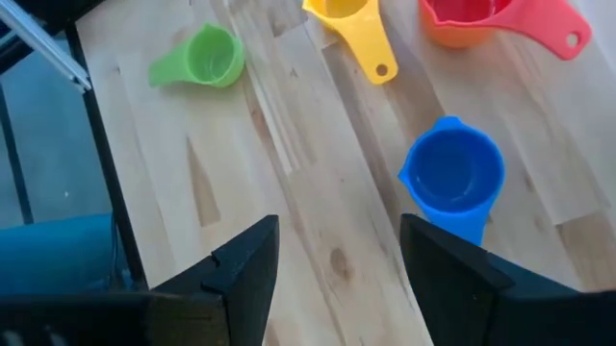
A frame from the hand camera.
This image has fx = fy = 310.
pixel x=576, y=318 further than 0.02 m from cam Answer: Yes
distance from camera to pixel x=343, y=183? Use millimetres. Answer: 330 mm
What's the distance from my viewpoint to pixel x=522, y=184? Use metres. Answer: 0.282 m
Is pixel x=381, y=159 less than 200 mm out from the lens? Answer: No
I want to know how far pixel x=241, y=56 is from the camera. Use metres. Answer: 0.344 m
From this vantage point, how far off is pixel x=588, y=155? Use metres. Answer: 0.268 m
